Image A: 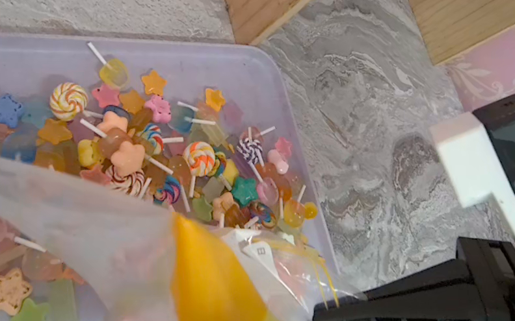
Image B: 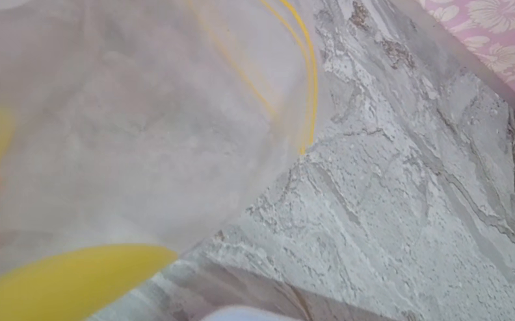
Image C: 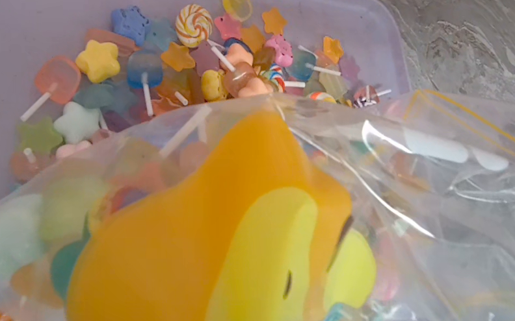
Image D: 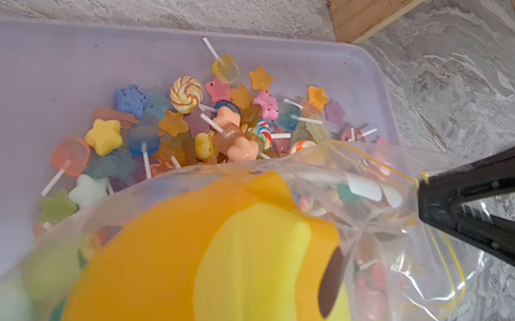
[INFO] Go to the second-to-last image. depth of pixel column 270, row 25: 320 mm.
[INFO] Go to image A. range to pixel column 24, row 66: 305 mm.
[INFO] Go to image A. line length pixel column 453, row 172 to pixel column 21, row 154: 250 mm.
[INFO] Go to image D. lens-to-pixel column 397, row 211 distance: 207 mm.
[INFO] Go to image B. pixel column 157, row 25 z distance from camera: 191 mm.
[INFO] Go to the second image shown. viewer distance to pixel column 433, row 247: 302 mm.
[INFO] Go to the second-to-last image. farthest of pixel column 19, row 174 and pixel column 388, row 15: Pixel column 388, row 15.
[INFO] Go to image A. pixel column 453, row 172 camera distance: 184 mm.
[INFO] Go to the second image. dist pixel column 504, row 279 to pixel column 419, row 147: 129 mm.
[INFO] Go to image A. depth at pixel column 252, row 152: 396 mm.
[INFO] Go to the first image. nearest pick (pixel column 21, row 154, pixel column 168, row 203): Pixel column 21, row 154.
